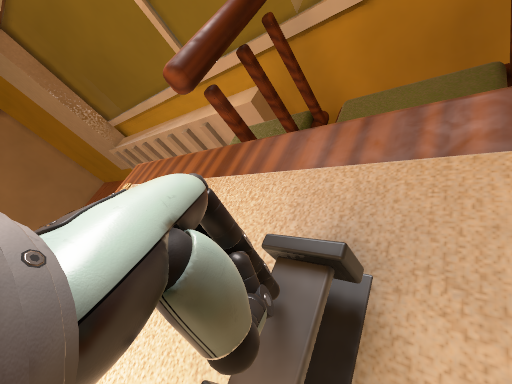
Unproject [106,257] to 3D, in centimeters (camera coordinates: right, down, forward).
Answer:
(-3.5, 1.6, 6.2)

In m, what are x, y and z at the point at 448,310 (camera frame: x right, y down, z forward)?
(0.124, 0.076, 0.168)

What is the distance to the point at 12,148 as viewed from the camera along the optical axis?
322.5 cm

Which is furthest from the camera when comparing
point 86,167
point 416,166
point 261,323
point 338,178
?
point 86,167

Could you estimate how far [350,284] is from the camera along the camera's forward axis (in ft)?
0.69

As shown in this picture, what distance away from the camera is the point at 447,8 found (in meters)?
0.78

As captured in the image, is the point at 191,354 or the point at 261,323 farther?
the point at 191,354

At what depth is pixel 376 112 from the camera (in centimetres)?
67.0

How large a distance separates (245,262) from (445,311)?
137mm

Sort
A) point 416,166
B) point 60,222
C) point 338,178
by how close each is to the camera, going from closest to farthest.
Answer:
point 60,222 → point 416,166 → point 338,178

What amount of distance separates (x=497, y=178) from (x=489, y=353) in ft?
0.42

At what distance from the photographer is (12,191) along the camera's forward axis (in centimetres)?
321.8

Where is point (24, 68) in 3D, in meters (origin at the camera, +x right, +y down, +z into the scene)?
(-1.617, -0.862, 1.822)

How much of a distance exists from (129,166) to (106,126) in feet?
1.23

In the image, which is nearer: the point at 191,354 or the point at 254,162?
the point at 191,354

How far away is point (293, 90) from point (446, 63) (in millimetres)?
585

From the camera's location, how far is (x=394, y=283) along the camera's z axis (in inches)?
7.69

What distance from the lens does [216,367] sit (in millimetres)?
98

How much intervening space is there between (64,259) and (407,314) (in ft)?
0.66

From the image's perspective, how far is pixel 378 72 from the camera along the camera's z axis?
1007 mm

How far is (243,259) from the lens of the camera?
0.457 feet

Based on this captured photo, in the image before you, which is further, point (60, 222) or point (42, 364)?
point (60, 222)

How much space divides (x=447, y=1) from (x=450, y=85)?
38.4 centimetres
